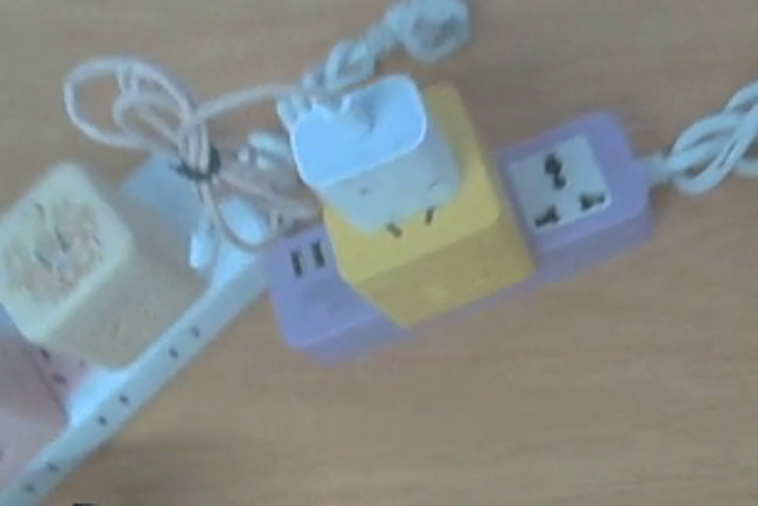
**Question:** Suppose the purple power strip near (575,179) was accidentally set down in the yellow cube socket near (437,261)'s spot. To return it, should it go right or left in this view?
**Answer:** Right.

**Question:** If the purple power strip were shoved straight toward the white plug adapter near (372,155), which way would it slide in the camera's view, left or right?
**Answer:** Left.

**Question:** Turn the image a quarter turn counterclockwise. Which of the purple power strip or the yellow cube socket would then be further left?
**Answer:** The purple power strip.

